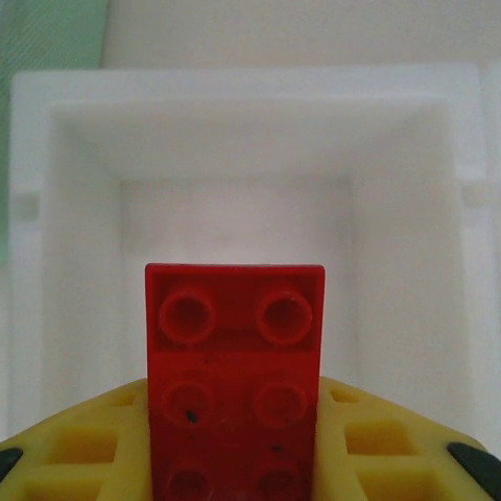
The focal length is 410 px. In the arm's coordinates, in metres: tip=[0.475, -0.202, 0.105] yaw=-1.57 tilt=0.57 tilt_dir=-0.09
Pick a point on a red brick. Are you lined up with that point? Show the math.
Red brick: at (235, 355)
Going straight down, the gripper lands at: (233, 402)
Gap right in the image ≈ -0.001 m
Gap up in the image ≈ 0.014 m
Image right, in the arm's axes = (cos(yaw), sin(yaw)) = (cos(-1.57), sin(-1.57)) = (0.001, -1.000)
Image up, in the arm's axes = (-sin(yaw), cos(yaw)) = (1.000, 0.001)
Move = gap right × image right + gap up × image up = -0.001 × (0.001, -1.000) + 0.014 × (1.000, 0.001) = (0.014, 0.001) m
Goal = tip + move = (0.475, -0.202) + (0.014, 0.001) = (0.489, -0.201) m
Length of the move = √(0.014² + 0.001²) = 0.014 m
Lined up (within 0.02 m)? 0.014 < 0.02, so yes
